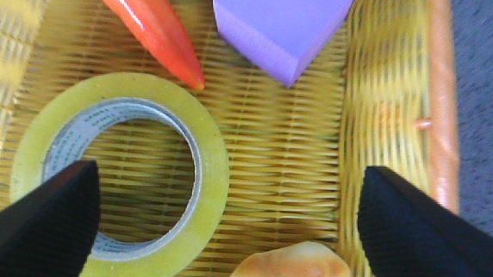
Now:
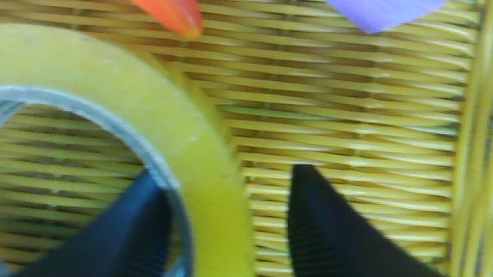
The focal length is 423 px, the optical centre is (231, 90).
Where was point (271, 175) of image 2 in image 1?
[241, 164]
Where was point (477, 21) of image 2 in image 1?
[343, 82]
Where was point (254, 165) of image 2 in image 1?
[233, 158]
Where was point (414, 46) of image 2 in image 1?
[312, 94]
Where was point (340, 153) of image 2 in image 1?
[278, 150]
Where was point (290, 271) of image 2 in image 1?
[253, 218]
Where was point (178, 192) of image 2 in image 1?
[194, 142]
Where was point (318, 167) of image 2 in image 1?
[267, 158]
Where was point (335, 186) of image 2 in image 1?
[276, 168]
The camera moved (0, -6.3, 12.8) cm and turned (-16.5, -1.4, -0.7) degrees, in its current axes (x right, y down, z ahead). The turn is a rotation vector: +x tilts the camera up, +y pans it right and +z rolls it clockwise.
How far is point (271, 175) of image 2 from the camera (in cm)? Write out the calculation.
In image 1: (241, 164)
Lens distortion: small
Without the rotation = (241, 164) rotated by (16.5, 1.4, 0.7) degrees = (251, 41)
Parallax in y = 41 − 175 = -134 px
Pixels from centre = 41 − 90 = -49 px
Depth = (focal length × move down − pixels from centre × move ahead) ÷ parallax = (423 × (-6.3) − (-49) × 12.8) ÷ (-134) = (-2664.9 − (-627.2)) ÷ (-134) = -2037.7 ÷ (-134) = 15.2 cm
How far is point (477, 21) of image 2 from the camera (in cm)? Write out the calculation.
In image 1: (343, 82)
Lens distortion: small
Without the rotation = (343, 82) rotated by (16.5, 1.4, 0.7) degrees = (361, -43)
Parallax in x = 361 − 477 = -116 px
Pixels from centre = 361 − 231 = 130 px
Depth = (focal length × move right − pixels from centre × move ahead) ÷ parallax = (423 × 0 − 130 × 12.8) ÷ (-116) = (0 − 1664) ÷ (-116) = -1664 ÷ (-116) = 14.3 cm
